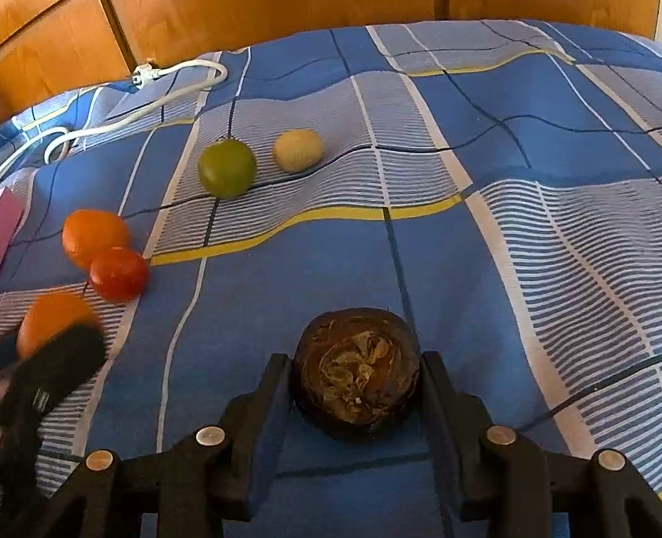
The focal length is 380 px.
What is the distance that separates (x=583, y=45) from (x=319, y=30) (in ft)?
0.985

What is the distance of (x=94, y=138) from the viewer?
289mm

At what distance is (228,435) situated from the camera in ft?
0.262

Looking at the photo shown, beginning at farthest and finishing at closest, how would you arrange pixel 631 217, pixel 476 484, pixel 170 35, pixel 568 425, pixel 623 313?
pixel 170 35 → pixel 631 217 → pixel 623 313 → pixel 568 425 → pixel 476 484

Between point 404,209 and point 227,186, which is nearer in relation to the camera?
point 404,209

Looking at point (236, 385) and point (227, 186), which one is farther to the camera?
point (227, 186)

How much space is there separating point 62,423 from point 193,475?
114mm

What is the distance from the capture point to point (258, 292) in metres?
0.157

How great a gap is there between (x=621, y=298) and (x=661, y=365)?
3.3 centimetres

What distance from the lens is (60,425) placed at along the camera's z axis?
127 mm

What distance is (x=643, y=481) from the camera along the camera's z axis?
5.0 cm

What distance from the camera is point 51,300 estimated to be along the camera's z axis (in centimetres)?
11.6

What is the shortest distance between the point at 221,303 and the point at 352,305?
0.056 metres

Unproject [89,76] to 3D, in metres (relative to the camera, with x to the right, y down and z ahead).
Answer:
(-0.325, -0.251, 0.385)

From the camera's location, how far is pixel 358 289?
0.487 ft

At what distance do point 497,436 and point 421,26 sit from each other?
1.330ft

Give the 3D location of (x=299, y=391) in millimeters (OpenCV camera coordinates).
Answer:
(-9, 36, 108)

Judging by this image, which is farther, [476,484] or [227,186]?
[227,186]

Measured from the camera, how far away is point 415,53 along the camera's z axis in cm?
29.6

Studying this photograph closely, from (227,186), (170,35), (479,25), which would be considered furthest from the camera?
(170,35)

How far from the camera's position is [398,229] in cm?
16.5

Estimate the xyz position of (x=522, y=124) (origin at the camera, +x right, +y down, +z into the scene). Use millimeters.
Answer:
(105, -80, 181)

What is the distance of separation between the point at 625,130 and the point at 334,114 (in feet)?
0.667
